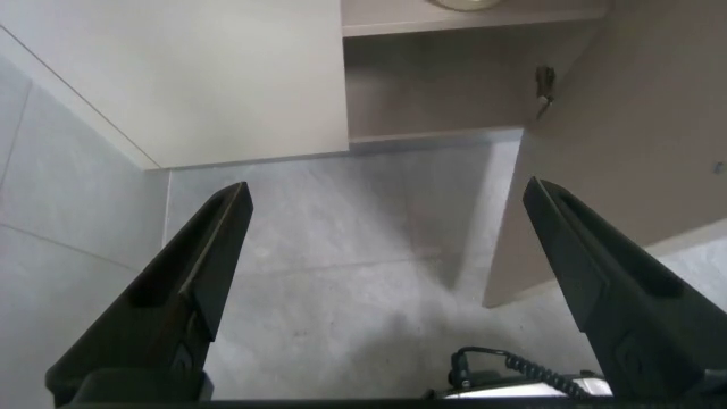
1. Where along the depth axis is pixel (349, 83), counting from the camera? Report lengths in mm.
It's about 782 millimeters away.
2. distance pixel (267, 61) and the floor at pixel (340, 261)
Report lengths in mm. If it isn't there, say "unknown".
They're about 432 millimeters apart.
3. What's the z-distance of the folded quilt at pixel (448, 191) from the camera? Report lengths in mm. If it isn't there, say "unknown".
unknown
